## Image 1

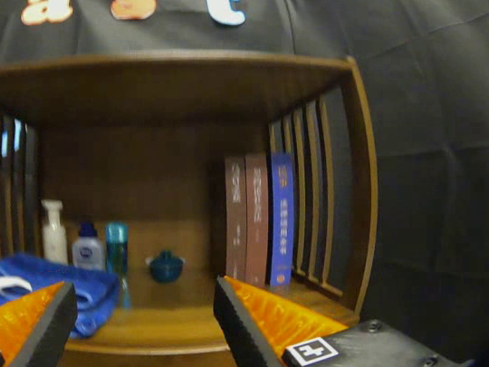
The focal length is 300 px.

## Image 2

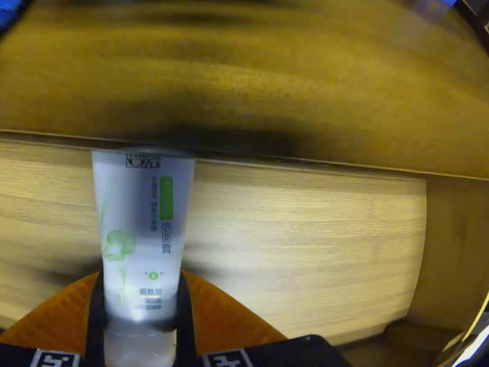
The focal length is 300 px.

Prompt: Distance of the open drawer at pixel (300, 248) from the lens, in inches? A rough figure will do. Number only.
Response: 7

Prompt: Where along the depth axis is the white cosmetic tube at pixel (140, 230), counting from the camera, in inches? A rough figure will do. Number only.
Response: 4

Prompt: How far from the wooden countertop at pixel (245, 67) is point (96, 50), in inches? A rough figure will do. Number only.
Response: 2

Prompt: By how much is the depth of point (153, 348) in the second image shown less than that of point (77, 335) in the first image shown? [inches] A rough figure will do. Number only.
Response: 6

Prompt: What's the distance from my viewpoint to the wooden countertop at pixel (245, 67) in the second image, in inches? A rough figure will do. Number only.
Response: 4

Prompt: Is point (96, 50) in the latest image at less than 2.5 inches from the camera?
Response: No

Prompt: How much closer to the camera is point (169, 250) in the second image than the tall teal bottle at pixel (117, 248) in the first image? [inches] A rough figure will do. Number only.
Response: 14

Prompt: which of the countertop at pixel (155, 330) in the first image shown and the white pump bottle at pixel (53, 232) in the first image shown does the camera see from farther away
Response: white pump bottle

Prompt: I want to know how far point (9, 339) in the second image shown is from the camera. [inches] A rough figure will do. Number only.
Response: 2

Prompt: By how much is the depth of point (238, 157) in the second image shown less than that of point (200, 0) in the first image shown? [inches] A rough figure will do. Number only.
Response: 37

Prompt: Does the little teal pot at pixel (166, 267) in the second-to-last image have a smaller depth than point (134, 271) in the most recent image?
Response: No

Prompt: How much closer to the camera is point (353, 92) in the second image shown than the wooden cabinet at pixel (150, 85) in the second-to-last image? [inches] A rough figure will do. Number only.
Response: 10

